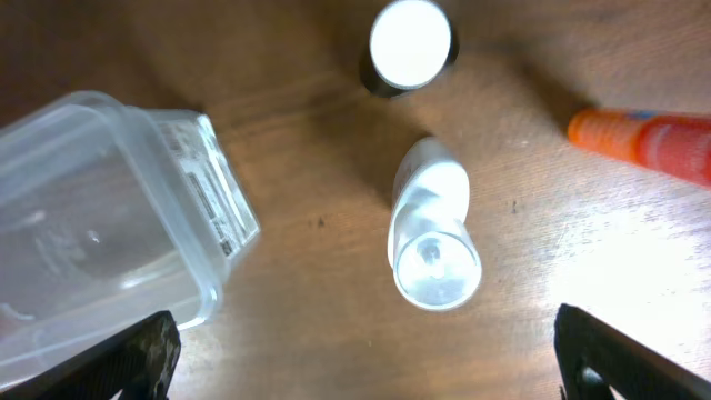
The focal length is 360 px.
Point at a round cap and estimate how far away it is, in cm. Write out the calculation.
Position in the image: (411, 33)
Edge pixels: (370, 44), (450, 44)
Span in the image = 450 - 370 = 80 px
Physical span ≈ 3.0 cm
Distance = focal length × physical span / span in the image = 360 × 3.0 / 80 = 13.5 cm
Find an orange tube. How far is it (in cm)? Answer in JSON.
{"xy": [658, 140], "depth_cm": 15.1}
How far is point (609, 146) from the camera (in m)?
0.19
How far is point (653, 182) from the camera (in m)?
0.24
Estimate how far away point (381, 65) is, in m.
0.14
